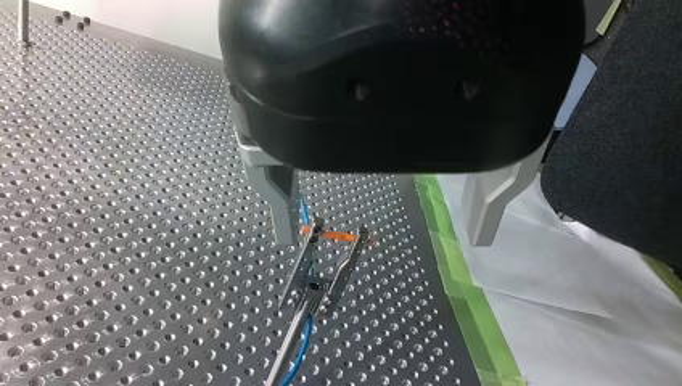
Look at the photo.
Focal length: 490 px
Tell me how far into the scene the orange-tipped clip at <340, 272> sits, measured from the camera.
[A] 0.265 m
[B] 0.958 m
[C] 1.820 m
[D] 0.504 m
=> A
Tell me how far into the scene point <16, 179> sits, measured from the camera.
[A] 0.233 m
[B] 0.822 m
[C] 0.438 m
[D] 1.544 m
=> C
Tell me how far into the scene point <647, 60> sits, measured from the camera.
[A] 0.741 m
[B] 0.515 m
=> A
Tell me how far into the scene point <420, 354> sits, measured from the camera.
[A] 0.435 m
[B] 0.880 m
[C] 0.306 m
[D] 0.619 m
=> A
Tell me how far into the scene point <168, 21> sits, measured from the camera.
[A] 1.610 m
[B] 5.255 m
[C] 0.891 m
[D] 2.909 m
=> C
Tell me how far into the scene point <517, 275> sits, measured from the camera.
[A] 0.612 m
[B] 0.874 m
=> A
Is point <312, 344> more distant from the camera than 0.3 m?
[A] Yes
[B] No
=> A
